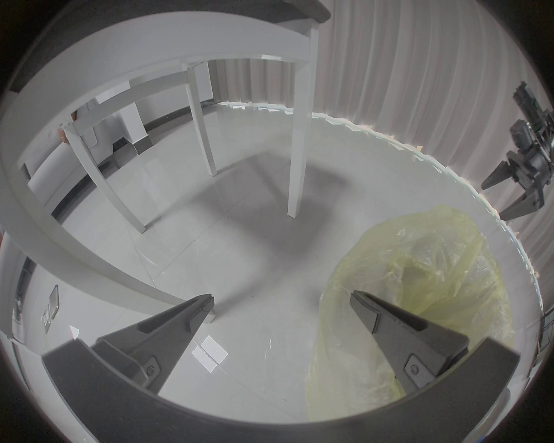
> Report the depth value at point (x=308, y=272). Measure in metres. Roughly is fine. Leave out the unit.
0.33
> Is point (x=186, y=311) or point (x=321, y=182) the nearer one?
point (x=186, y=311)
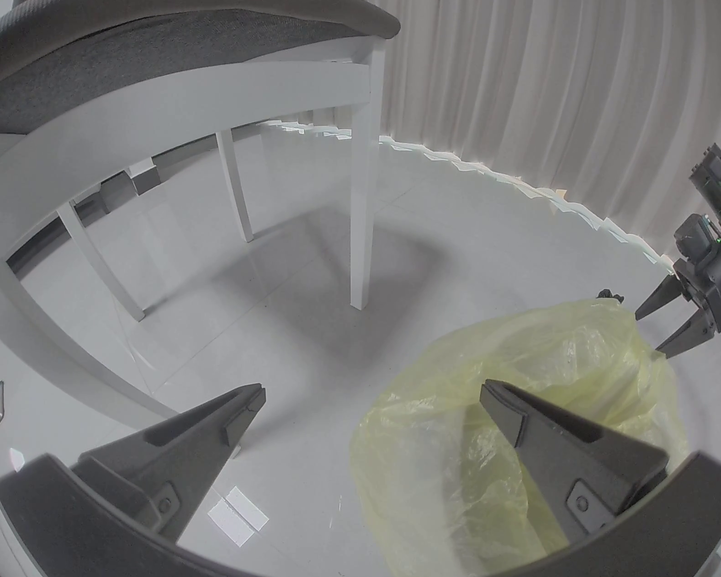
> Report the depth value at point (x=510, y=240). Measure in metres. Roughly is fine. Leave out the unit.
0.65
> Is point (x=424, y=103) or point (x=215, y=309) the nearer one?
point (x=215, y=309)
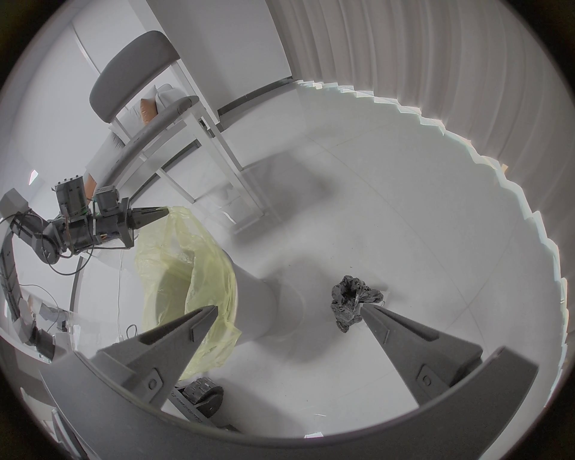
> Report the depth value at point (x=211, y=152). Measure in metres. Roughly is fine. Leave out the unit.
0.35
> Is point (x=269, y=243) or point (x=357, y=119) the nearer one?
point (x=269, y=243)
